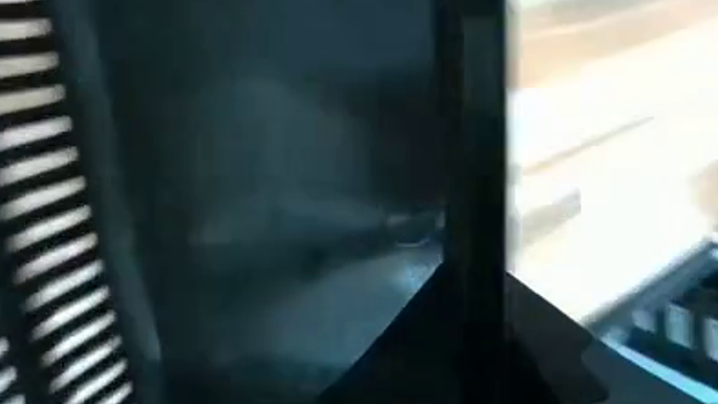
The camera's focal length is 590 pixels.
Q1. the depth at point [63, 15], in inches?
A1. Around 8 in.

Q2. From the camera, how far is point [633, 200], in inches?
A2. It's roughly 14 in from the lens.

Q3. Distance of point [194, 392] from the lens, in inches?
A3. I'd estimate 9 in.

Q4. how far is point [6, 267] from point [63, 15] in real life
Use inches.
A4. That's roughly 3 in.

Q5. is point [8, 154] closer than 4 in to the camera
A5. No.

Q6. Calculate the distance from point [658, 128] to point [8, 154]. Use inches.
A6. About 13 in.

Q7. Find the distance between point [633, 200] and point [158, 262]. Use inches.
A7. That's roughly 11 in.

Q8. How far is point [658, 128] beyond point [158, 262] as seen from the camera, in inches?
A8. Roughly 5 in farther from the camera.

